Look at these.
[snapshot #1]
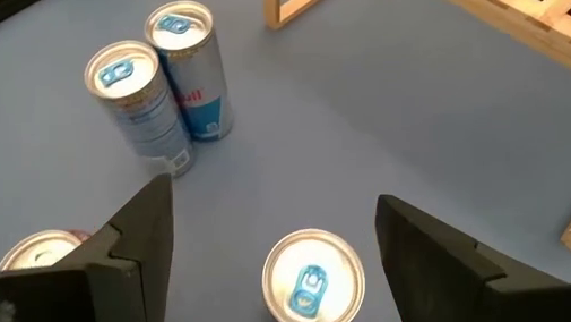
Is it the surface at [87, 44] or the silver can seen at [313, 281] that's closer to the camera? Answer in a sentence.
The nearer one is the silver can seen at [313, 281].

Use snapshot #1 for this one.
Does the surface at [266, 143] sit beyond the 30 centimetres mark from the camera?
yes

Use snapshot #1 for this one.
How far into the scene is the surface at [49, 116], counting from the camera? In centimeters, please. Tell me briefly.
Estimated at 39 centimetres.

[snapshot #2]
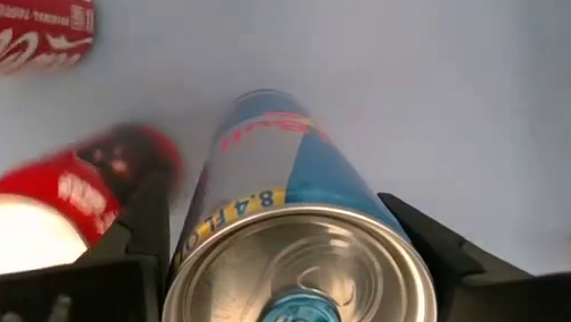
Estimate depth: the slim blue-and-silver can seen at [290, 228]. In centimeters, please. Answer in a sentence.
The depth is 7 centimetres.

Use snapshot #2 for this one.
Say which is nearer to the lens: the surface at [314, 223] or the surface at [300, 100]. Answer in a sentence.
The surface at [314, 223] is the nearer one.

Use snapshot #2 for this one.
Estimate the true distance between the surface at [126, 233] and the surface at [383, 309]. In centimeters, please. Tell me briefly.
Approximately 5 centimetres.

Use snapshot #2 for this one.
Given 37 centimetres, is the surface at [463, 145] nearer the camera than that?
yes

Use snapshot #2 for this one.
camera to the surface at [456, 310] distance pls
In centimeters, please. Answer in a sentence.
The surface at [456, 310] sits about 7 centimetres away.

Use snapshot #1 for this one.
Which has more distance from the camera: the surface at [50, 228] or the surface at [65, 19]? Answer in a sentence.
That's the surface at [65, 19].

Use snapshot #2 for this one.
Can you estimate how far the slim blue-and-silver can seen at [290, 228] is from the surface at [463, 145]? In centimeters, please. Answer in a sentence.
They're about 20 centimetres apart.

